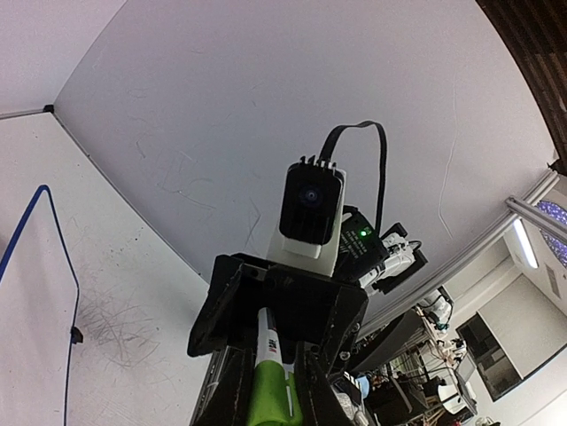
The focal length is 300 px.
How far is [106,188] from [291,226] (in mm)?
617

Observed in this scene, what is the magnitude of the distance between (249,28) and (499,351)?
5292mm

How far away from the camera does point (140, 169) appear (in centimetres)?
68.2

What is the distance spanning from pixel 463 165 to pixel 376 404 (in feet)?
6.496

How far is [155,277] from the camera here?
0.605m

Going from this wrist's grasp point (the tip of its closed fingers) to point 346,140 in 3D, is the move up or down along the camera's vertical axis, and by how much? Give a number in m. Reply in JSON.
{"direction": "up", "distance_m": 0.196}

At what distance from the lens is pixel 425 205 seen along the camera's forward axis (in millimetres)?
664

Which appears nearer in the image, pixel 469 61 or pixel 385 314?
pixel 469 61

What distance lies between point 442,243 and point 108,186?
33.36 inches

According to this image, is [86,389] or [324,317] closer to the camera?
[324,317]

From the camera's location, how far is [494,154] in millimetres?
606

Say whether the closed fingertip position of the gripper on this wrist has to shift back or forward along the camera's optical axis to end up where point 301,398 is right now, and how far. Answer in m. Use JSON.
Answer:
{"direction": "back", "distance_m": 0.029}

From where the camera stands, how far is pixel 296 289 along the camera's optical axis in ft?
0.649

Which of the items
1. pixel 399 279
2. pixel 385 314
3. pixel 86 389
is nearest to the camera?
pixel 86 389

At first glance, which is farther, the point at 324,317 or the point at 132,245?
the point at 132,245

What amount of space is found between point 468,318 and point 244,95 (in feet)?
18.334

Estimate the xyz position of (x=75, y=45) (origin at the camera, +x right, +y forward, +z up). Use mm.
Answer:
(-480, 542, 387)

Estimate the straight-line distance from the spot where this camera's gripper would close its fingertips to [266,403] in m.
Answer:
0.031

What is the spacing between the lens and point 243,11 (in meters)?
0.554

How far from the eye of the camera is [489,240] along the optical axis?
2.168 ft

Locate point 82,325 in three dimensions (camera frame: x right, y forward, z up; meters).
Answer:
(-0.309, 0.390, -0.188)

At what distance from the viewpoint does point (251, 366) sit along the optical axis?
0.261 ft

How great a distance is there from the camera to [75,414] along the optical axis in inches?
11.03

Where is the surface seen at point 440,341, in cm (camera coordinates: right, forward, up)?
(148.2, 225.8, -120.2)

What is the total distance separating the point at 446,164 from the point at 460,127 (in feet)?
0.313

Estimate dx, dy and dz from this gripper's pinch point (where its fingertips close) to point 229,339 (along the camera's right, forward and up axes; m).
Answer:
(-0.033, 0.103, -0.041)

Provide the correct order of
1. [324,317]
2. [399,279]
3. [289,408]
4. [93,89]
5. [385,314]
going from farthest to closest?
1. [385,314]
2. [93,89]
3. [399,279]
4. [324,317]
5. [289,408]
